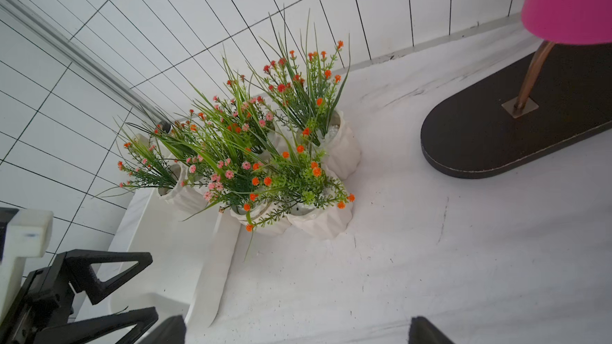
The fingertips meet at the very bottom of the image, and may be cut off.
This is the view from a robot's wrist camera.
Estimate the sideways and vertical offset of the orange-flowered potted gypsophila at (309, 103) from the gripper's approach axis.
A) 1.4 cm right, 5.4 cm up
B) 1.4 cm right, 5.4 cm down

A

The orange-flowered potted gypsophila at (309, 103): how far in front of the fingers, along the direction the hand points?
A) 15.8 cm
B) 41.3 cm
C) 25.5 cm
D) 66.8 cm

C

